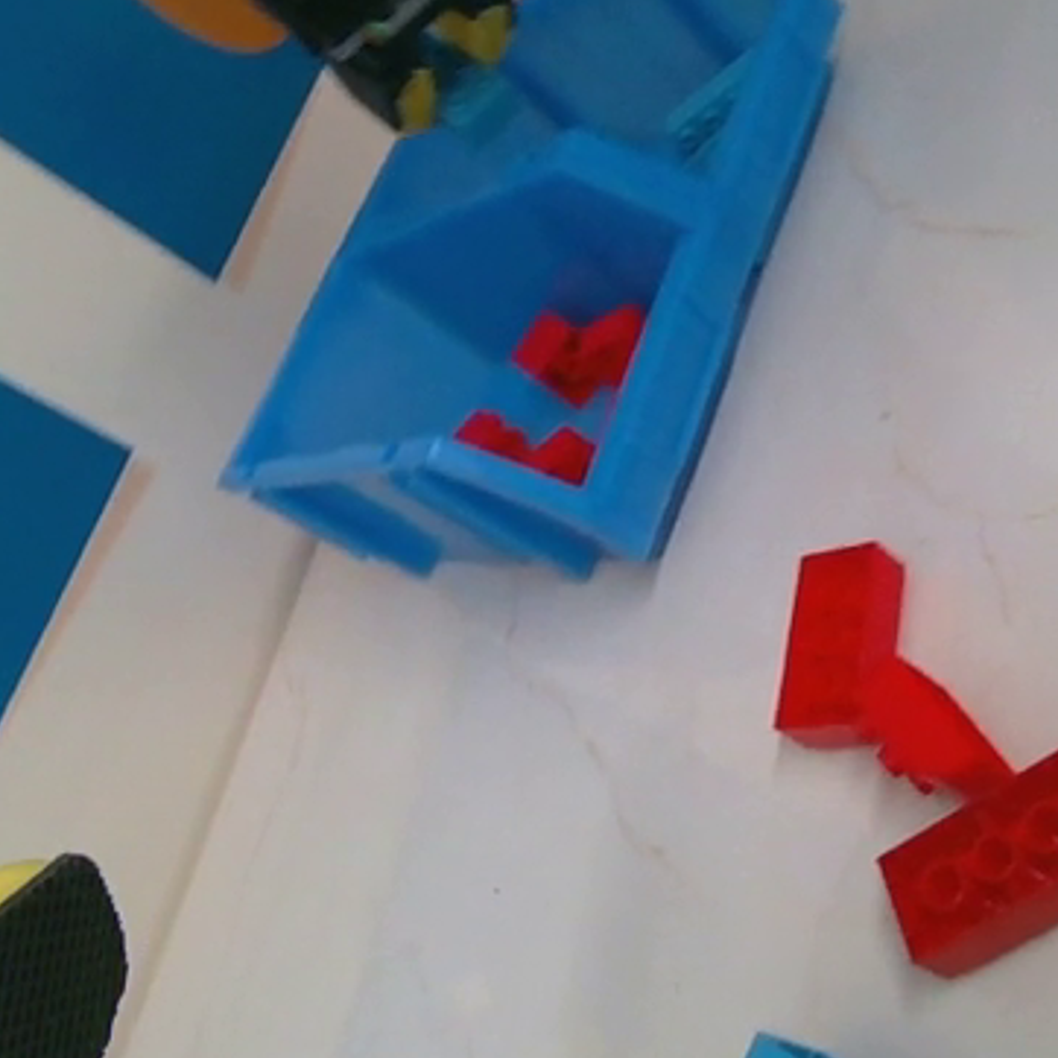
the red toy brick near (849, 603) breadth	1.3 inches.
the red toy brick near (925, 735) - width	1.1 inches.
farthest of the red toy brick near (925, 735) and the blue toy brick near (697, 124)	The blue toy brick.
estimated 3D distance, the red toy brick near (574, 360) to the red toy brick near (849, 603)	9.6 inches.
